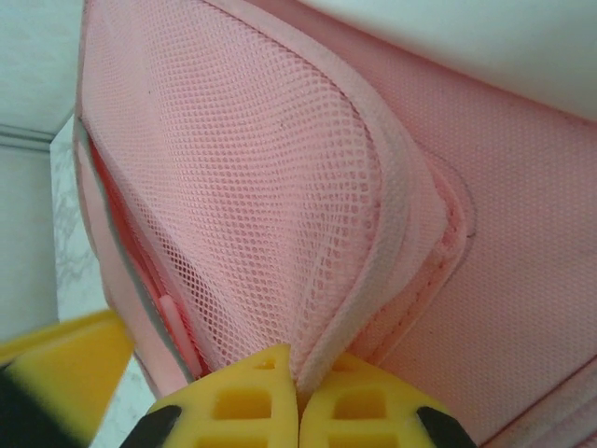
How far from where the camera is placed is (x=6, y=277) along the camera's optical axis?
23.21 inches

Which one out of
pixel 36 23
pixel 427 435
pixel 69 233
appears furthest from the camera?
pixel 69 233

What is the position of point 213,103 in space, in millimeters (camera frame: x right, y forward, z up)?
(-25, 105, 35)

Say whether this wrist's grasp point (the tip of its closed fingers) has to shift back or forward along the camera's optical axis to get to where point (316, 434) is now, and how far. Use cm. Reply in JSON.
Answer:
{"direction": "back", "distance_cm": 3.7}

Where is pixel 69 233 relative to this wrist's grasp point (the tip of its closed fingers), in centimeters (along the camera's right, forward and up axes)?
(-35.7, 46.3, 2.1)

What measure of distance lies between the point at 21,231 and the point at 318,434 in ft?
2.383

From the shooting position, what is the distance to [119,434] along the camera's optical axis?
1.387 ft

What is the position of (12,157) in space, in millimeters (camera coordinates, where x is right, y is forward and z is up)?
(-490, 614, 114)

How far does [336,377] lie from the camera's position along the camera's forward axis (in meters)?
0.074

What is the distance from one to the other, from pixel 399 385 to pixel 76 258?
582 mm

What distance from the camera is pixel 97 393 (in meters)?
0.163

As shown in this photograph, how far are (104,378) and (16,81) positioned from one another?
541mm

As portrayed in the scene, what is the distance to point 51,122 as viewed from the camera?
2.054 ft

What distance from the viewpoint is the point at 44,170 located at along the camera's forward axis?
25.03 inches

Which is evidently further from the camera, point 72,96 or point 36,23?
point 72,96

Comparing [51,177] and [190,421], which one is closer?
[190,421]

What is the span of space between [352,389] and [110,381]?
0.143 meters

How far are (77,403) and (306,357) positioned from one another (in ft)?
0.447

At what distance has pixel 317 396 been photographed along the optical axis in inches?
2.67

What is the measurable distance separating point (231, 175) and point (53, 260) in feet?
2.193

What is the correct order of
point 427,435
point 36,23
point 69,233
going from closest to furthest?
point 427,435
point 36,23
point 69,233

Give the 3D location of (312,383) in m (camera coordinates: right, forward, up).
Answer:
(0.002, 0.071, -0.031)

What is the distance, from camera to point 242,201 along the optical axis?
0.102 meters

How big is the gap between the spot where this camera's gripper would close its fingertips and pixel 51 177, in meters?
0.702

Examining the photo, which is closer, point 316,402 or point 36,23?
point 316,402

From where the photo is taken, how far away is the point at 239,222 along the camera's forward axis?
0.338 feet
